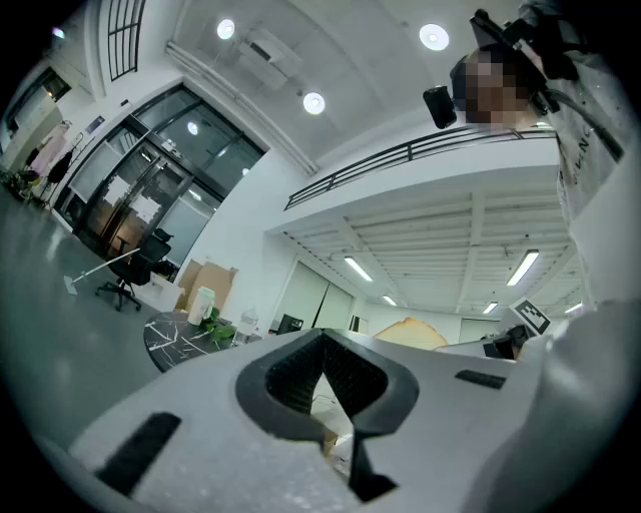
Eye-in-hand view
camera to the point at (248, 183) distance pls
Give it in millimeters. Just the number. 3325
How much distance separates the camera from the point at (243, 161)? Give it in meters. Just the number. 3.412
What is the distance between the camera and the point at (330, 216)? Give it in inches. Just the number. 90.5
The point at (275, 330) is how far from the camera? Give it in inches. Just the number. 149.2
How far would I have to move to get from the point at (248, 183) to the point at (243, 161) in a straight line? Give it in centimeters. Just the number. 79.4
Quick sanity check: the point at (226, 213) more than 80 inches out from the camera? yes
